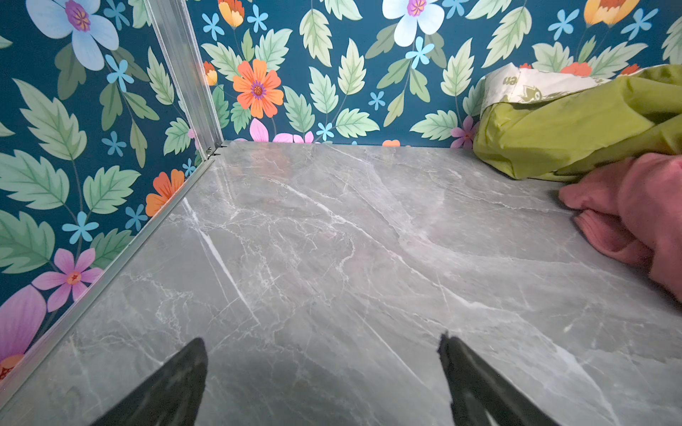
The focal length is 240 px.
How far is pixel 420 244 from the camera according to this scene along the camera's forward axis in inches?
9.81

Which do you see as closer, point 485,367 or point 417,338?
point 485,367

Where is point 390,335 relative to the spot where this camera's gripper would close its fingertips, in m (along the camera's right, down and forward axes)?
(0.048, 0.036, 0.089)

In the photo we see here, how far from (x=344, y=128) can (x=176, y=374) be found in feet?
1.40

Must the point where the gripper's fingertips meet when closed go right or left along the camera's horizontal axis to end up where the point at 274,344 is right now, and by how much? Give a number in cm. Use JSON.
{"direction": "left", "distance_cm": 4.0}

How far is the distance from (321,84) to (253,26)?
12.7cm

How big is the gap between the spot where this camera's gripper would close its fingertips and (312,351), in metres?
0.09

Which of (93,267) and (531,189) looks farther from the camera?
(531,189)

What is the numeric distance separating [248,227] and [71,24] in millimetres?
272

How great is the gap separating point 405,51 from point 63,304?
0.53m

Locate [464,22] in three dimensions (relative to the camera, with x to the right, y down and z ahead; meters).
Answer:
(0.193, -0.256, 0.337)

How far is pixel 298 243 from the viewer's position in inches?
9.97

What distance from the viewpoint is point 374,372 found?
16.5 cm

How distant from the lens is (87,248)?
280 millimetres

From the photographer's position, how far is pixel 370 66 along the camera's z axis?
14.96 inches

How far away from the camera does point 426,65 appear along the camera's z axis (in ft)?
1.22

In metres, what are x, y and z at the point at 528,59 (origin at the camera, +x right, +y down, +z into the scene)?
(0.297, -0.216, 0.353)

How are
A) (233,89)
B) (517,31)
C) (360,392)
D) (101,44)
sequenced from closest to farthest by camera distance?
(360,392)
(101,44)
(517,31)
(233,89)

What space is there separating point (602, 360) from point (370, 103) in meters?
0.39

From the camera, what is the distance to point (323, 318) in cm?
19.3

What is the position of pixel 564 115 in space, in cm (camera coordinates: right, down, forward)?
(25.9, -10.3, 26.1)

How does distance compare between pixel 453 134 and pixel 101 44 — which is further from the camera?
pixel 453 134

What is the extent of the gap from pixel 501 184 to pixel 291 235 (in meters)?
0.29

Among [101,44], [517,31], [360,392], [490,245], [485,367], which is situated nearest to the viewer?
[485,367]

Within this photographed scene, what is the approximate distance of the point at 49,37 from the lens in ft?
0.77

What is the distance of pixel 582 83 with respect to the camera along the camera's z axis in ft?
0.98

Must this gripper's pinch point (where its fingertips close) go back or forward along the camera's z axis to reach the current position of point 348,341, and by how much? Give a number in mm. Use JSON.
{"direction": "forward", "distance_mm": 86}
